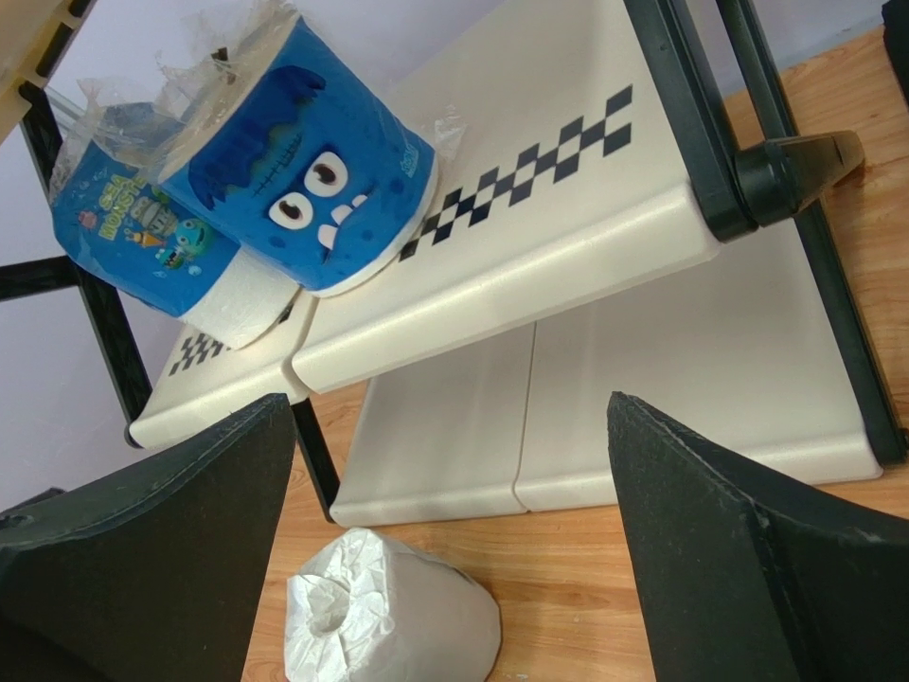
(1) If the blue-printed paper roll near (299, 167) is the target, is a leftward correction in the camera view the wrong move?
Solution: no
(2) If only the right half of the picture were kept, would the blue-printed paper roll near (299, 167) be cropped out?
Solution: yes
